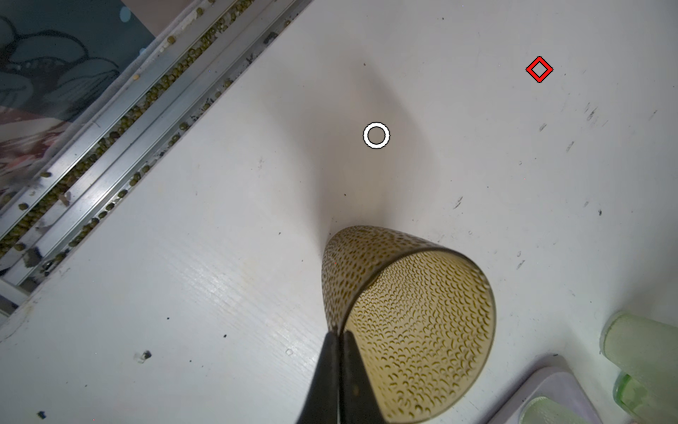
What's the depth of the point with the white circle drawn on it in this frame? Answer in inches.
7.3 inches
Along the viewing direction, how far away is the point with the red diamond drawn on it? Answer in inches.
8.3 inches
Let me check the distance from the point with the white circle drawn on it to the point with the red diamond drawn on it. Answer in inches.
6.4 inches
